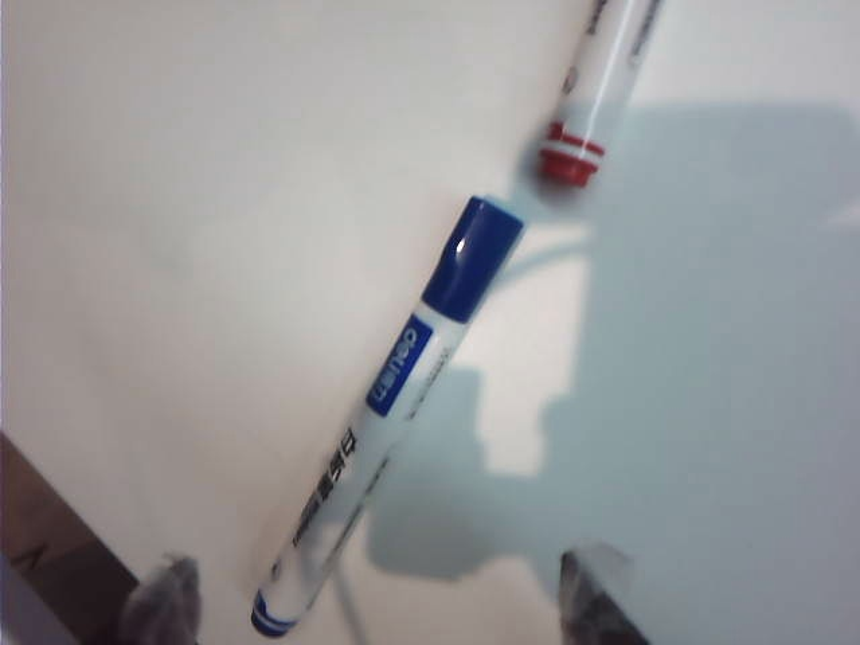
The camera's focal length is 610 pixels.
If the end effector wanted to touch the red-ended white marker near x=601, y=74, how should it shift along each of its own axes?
4.6 cm to the right; 5.5 cm up; 9.5 cm forward
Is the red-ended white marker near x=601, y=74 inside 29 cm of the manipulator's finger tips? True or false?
true
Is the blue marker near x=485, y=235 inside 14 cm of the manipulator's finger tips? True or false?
true
